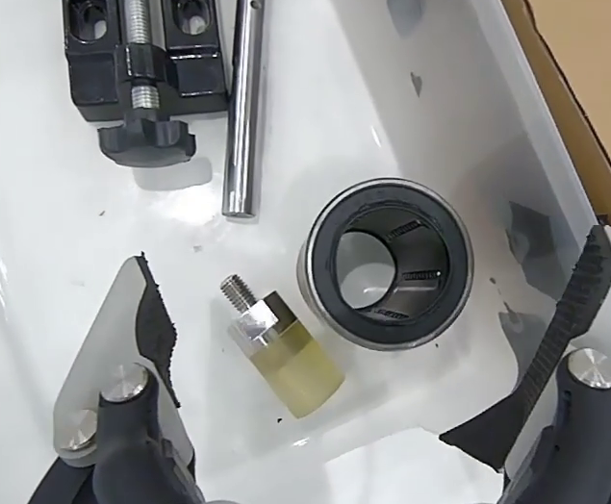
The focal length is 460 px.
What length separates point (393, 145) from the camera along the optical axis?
202 mm

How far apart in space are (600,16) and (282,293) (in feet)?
0.557

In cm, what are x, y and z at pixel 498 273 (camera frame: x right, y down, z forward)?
(6.8, 0.8, 16.0)

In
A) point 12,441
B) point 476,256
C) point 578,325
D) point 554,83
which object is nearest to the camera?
point 578,325

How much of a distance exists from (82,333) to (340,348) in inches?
4.03

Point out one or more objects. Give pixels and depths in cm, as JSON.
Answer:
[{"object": "steel rod", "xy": [247, 48], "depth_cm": 19.6}, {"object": "pale cap", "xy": [280, 346], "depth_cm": 17.9}]

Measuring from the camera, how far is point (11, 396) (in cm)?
19.7

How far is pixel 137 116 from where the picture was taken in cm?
17.3

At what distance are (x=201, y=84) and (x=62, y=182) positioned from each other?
69 mm

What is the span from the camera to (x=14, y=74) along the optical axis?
202mm

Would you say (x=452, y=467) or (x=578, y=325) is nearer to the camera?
(x=578, y=325)

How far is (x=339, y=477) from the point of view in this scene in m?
0.197

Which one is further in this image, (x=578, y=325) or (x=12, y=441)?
(x=12, y=441)

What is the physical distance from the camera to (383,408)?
19.9 cm

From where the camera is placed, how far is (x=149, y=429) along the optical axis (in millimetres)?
83

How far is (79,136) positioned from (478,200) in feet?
0.533

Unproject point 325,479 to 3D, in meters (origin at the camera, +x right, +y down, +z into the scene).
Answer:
(0.007, 0.095, 0.197)

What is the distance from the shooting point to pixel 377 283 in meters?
0.202
